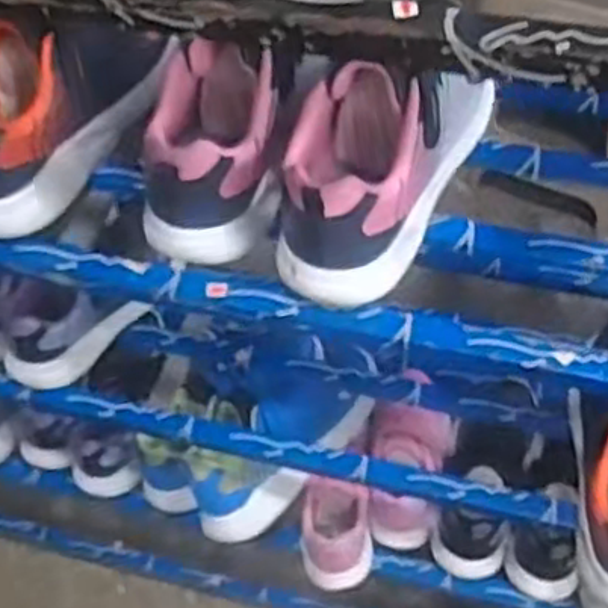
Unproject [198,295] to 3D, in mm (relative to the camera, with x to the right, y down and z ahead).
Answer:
(-68, -6, 633)

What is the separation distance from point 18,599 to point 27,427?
1.440ft

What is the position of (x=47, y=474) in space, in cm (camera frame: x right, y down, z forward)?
(-28.4, 18.8, 109.5)

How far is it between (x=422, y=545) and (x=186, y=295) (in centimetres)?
48.5

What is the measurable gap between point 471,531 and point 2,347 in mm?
469

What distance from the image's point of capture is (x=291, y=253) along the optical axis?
0.60 meters

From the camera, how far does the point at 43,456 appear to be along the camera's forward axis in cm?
108.0

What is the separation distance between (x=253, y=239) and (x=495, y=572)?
0.52m

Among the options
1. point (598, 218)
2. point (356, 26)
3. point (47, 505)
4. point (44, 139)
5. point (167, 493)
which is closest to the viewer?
point (356, 26)

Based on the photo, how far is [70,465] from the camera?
1.06 meters

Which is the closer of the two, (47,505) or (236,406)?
(236,406)

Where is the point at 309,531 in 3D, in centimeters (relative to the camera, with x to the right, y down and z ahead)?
(0.6, 22.6, 96.8)

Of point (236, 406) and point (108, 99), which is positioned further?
point (236, 406)

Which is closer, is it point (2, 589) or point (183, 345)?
point (183, 345)

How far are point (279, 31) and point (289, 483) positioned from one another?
634mm

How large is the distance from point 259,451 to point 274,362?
12.7 centimetres

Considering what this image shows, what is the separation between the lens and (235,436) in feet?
2.77

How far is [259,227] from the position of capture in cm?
62.7

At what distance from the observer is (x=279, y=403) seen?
96.1 centimetres

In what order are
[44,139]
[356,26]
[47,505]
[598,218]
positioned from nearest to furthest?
[356,26], [44,139], [47,505], [598,218]

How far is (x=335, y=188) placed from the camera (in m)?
0.56

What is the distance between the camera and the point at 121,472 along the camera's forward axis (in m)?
1.06

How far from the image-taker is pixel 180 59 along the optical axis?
24.21 inches
